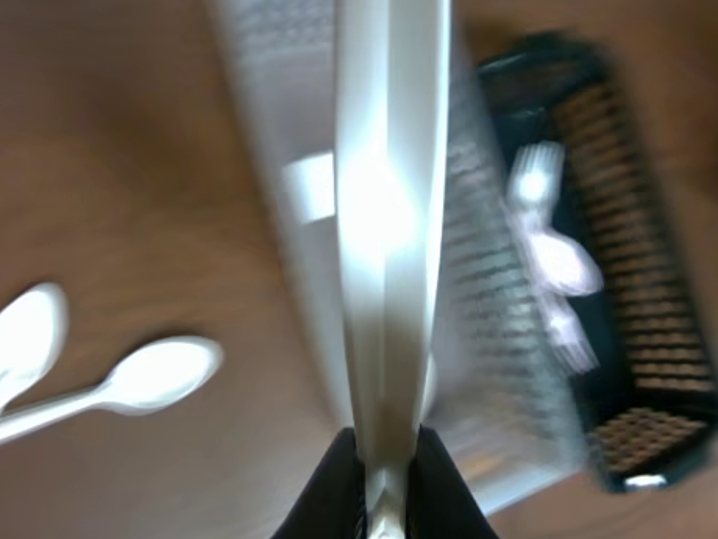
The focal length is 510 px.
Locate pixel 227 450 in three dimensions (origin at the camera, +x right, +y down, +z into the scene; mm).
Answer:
(-86, 119, 334)

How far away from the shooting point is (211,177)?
355 millimetres

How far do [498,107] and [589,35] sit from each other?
14.6 centimetres

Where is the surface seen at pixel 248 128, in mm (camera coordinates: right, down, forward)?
(-79, -101, 367)

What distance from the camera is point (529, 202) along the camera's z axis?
401 millimetres

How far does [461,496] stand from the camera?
0.066 metres

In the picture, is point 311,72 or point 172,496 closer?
point 172,496

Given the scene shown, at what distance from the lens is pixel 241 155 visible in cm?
36.2

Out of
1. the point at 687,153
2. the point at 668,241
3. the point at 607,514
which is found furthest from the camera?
the point at 687,153

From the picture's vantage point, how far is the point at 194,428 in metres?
0.331

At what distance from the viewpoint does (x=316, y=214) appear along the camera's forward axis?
37.0 centimetres

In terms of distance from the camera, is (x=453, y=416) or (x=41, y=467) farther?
(x=453, y=416)

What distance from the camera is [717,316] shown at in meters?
0.465

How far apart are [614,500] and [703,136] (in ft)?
1.180

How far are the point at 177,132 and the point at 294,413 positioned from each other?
8.23 inches

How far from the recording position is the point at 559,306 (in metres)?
0.401

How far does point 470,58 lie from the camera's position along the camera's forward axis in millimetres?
423

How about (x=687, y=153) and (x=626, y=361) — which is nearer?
(x=626, y=361)

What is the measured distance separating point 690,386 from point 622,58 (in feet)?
1.013

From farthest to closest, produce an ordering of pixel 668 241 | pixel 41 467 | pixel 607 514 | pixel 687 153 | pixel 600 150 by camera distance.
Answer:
pixel 687 153, pixel 607 514, pixel 600 150, pixel 668 241, pixel 41 467

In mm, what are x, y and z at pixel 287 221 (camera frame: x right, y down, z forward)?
(-50, -34, 365)

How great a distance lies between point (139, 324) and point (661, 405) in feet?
1.286

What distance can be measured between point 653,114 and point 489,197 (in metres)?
0.272
